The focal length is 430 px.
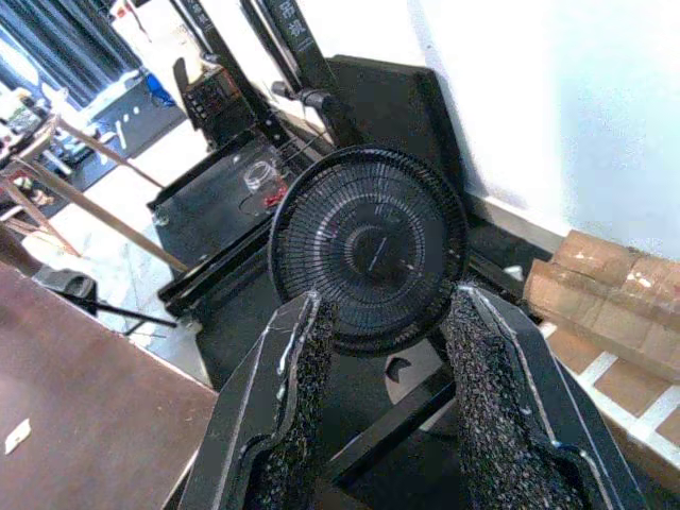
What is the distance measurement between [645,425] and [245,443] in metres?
0.775

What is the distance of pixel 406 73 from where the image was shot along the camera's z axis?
100.1 centimetres

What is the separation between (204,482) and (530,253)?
112.8 centimetres

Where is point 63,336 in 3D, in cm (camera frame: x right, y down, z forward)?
(-29.9, 8.8, 46.3)

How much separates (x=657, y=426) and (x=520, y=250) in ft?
1.748

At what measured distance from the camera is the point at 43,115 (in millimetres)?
1523

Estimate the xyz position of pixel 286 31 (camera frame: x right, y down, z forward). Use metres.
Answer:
(-0.109, -0.424, 0.828)

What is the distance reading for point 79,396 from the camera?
1.239 ft

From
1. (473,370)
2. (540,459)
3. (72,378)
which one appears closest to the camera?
(540,459)

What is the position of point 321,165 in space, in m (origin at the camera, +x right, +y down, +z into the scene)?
(-0.033, -0.131, 0.647)

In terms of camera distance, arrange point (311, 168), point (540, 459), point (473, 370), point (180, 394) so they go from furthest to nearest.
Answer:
point (311, 168)
point (180, 394)
point (473, 370)
point (540, 459)

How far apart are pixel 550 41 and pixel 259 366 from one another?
0.768 m

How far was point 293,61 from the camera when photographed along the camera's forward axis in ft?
2.798

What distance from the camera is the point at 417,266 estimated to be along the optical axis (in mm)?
727

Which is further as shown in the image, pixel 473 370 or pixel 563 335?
pixel 563 335

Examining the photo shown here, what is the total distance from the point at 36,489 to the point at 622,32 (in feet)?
2.627

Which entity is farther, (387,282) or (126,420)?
(387,282)

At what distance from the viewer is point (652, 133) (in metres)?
0.636

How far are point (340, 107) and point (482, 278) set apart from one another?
1.596 feet

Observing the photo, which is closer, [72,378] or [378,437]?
[72,378]

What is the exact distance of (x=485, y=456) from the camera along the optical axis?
0.267 ft

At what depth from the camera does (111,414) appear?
34.0 centimetres

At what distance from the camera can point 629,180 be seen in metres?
0.735
